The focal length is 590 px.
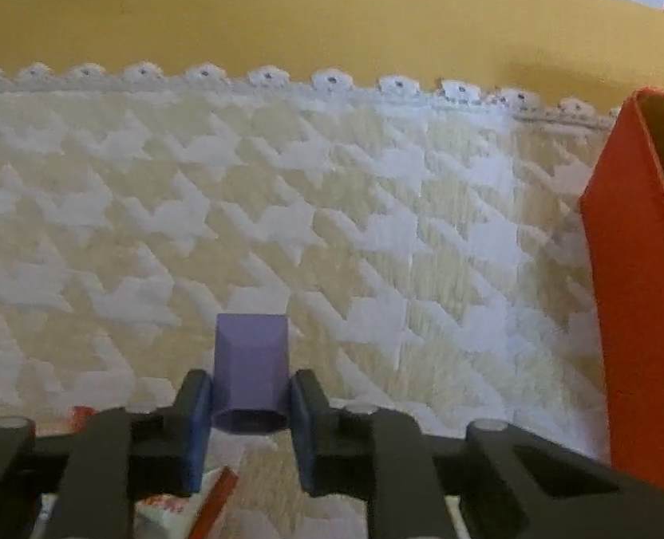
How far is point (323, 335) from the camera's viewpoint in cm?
21.9

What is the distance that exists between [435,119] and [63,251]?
0.193 metres

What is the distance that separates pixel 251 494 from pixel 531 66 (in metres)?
0.291

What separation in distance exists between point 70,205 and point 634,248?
238mm

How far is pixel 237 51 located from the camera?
0.325 meters

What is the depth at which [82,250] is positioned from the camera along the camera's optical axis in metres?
0.234

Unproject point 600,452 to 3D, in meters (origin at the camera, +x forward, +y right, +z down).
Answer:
(0.197, 0.100, 0.067)

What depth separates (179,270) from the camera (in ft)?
0.761

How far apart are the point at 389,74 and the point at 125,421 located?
272 mm

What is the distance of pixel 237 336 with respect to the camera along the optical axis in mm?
140

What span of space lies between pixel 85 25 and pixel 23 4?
7.6cm

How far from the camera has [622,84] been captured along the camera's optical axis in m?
0.337

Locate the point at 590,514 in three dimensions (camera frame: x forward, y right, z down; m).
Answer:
(0.064, 0.033, 0.030)

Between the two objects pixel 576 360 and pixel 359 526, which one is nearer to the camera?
pixel 359 526

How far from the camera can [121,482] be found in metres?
0.072

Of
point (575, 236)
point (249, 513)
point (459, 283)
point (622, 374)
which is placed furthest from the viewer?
point (575, 236)

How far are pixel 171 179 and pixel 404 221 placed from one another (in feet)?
0.347

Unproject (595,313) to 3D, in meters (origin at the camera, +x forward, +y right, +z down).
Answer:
(0.233, 0.112, 0.019)

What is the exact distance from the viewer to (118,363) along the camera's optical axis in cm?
20.5

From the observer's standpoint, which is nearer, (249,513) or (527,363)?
(249,513)

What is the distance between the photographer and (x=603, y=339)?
223mm

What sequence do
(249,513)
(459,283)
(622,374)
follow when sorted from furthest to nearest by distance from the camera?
(459,283) > (622,374) > (249,513)

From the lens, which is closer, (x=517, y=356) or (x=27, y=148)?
(x=517, y=356)
